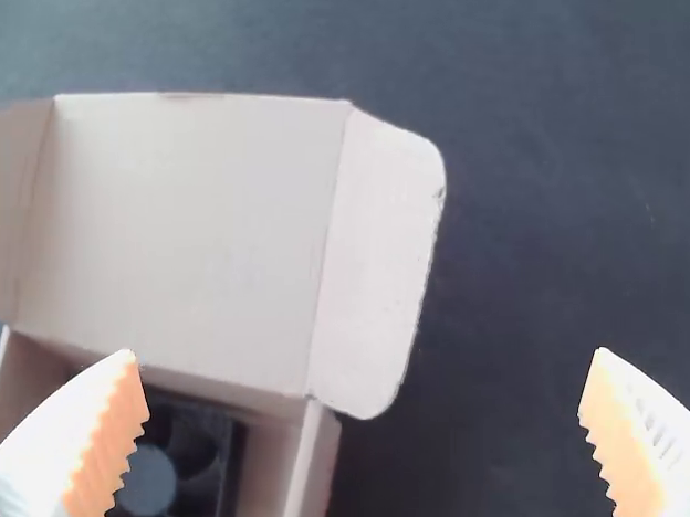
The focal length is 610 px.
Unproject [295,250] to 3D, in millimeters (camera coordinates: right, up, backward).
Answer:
(-20, 3, -251)

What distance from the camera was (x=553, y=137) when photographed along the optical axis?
39.7 cm

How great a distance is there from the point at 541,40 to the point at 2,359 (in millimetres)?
443

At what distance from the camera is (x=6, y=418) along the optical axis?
0.876 ft

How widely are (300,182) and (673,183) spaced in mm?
280

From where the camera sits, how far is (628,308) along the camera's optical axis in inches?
13.30

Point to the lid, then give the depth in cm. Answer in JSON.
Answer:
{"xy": [183, 240], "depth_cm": 26.0}

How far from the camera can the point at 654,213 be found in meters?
0.364

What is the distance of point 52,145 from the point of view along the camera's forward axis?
0.282 metres

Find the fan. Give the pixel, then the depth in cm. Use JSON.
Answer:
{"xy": [177, 471], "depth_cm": 29.6}

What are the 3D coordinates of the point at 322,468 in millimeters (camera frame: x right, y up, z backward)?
(-11, -97, -268)

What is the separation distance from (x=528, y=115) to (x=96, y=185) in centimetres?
29.2

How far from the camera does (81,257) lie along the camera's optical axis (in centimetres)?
26.9

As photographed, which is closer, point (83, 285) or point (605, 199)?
point (83, 285)

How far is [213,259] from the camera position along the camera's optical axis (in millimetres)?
256

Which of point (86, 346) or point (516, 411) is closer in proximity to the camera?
point (86, 346)

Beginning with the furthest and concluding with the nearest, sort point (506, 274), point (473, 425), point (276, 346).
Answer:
point (506, 274) > point (473, 425) > point (276, 346)

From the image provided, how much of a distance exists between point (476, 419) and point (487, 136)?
0.192 m

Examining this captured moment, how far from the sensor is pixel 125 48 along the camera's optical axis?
47.9cm
